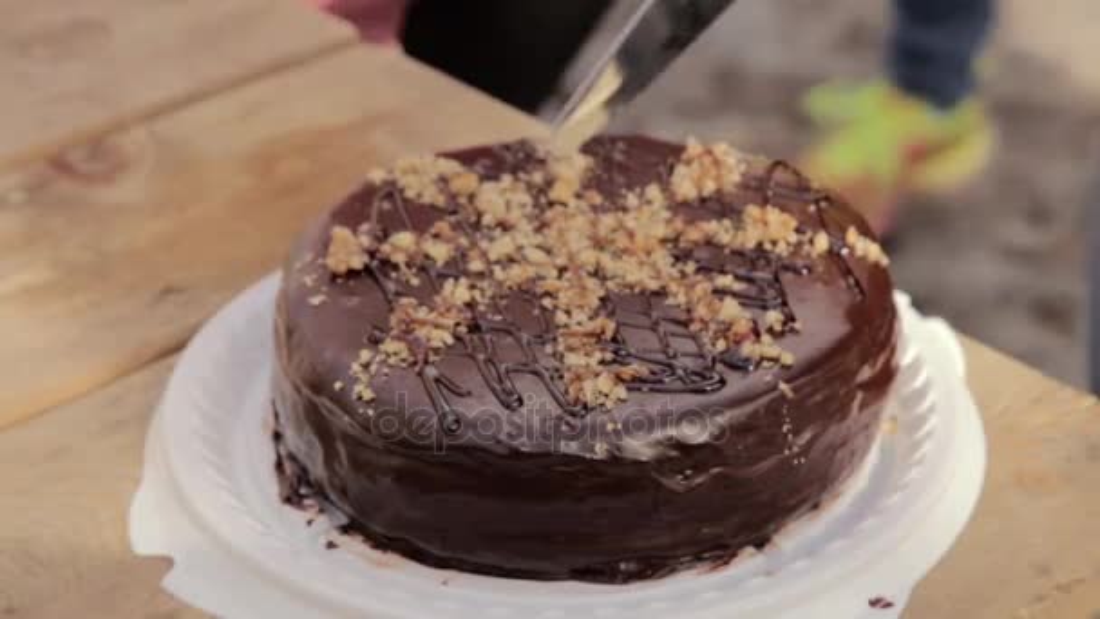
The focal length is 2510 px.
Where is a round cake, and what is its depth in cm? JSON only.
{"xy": [578, 359], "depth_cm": 87.1}
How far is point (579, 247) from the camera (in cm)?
93.5
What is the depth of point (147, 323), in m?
1.00
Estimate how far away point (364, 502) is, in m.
0.89
